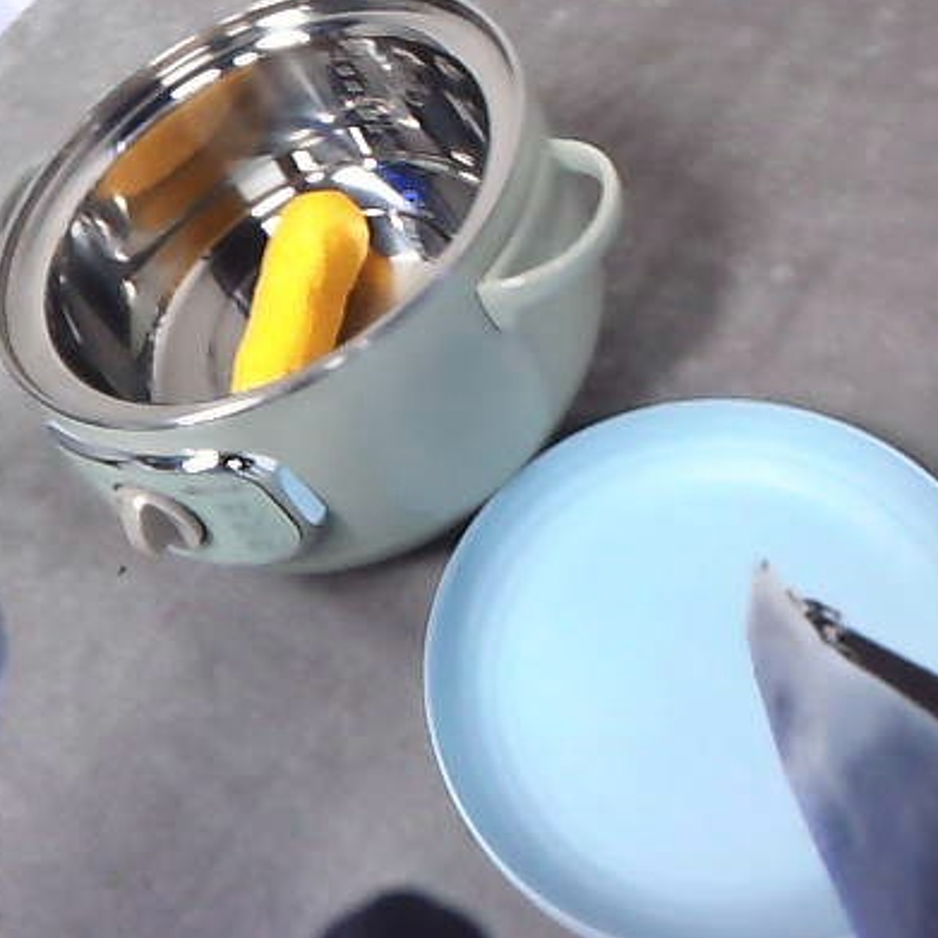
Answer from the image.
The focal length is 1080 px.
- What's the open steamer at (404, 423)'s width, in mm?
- 217 mm
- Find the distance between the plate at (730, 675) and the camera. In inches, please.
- 15 in
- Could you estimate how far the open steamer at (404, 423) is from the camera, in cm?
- 39 cm
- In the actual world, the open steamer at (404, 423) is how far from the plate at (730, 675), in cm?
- 15 cm
